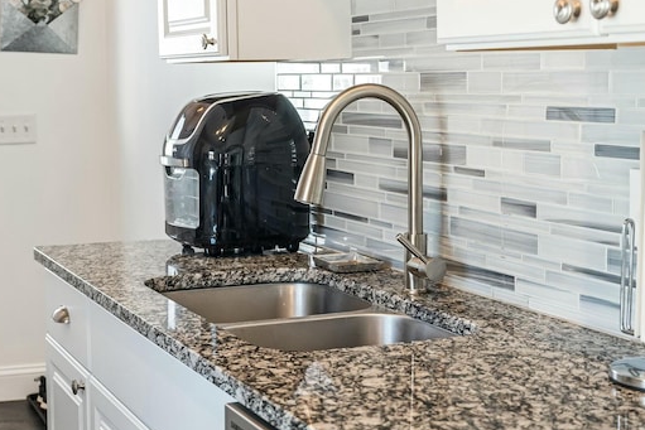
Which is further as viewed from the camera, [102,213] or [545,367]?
[102,213]

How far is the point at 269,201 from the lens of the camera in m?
2.65

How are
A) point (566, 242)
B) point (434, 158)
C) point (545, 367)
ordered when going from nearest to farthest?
point (545, 367) < point (566, 242) < point (434, 158)

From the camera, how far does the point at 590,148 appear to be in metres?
1.79

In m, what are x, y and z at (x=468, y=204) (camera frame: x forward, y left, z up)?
(2.16, -0.29, 0.02)

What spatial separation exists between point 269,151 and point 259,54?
26cm

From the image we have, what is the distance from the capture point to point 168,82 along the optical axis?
12.4 feet

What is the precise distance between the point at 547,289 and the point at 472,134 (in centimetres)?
37

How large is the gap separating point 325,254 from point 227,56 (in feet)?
1.69

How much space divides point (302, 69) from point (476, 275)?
36.1 inches

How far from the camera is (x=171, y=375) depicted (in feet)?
6.03

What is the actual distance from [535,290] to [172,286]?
0.82 meters

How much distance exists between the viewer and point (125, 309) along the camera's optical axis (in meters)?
2.02

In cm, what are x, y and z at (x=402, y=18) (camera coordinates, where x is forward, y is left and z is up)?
(235, -17, 43)

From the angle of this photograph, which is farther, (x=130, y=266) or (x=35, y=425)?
(x=35, y=425)

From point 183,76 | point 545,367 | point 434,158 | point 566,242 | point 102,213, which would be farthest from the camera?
point 102,213

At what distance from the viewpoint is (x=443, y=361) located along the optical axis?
63.0 inches

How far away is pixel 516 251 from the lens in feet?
6.62

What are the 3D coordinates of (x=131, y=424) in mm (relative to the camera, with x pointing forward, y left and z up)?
(2096, 373, -410)

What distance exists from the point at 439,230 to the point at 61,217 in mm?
2491

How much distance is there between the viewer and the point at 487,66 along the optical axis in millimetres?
2056

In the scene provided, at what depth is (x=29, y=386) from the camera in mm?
4328

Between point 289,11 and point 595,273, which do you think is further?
point 289,11
